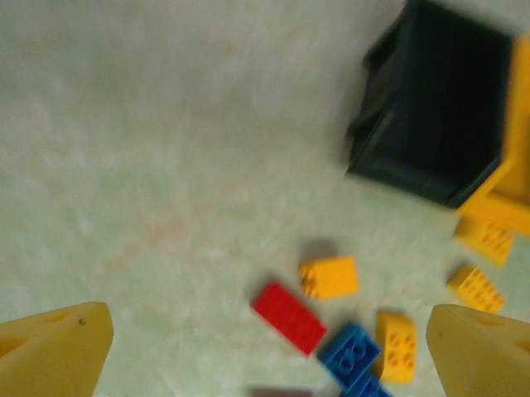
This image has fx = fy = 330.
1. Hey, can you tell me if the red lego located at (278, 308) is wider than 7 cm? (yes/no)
no
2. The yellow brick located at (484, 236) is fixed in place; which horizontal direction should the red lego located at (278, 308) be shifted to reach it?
right
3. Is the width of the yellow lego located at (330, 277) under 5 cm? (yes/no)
yes
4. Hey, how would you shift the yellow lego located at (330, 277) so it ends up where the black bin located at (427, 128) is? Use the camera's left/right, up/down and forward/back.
right by 12.7 cm / up by 14.8 cm / forward by 8.1 cm
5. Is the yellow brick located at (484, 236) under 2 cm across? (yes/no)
no
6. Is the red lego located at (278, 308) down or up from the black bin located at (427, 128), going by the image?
down
